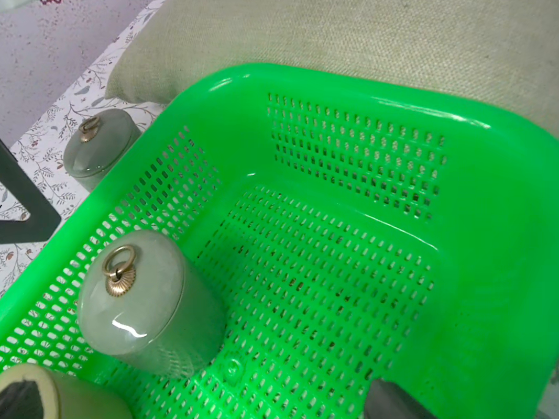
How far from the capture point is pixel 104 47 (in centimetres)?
65.4

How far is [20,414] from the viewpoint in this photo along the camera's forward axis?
0.245 feet

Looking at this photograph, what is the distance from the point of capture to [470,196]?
0.792ft

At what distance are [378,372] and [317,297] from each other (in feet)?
0.194

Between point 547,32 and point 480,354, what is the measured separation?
0.585ft

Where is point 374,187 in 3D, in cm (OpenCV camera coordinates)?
(6.7, -1.6, 28.8)

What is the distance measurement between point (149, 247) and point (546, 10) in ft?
0.893

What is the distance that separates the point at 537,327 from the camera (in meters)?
0.161

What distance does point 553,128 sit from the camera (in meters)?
0.227

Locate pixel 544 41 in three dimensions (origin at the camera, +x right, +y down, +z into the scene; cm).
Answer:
(14.6, -9.0, 23.7)

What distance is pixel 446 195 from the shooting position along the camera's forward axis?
0.836 ft

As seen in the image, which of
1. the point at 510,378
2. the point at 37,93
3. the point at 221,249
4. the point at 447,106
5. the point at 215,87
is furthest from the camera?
the point at 37,93

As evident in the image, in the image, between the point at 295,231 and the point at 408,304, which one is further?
the point at 295,231

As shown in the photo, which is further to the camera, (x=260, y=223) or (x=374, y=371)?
(x=260, y=223)

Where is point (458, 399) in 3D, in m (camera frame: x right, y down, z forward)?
(0.072, 0.075, 0.171)

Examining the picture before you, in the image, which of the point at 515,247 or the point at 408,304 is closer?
the point at 515,247

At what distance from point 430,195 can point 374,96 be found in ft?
0.242

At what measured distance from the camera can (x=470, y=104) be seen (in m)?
0.222

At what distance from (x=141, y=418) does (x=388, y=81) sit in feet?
0.942

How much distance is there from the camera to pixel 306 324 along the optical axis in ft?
0.890

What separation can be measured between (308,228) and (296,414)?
0.131 meters

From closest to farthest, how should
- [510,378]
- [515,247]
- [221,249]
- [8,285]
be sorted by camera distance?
1. [510,378]
2. [515,247]
3. [221,249]
4. [8,285]

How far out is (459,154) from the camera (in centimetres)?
23.0
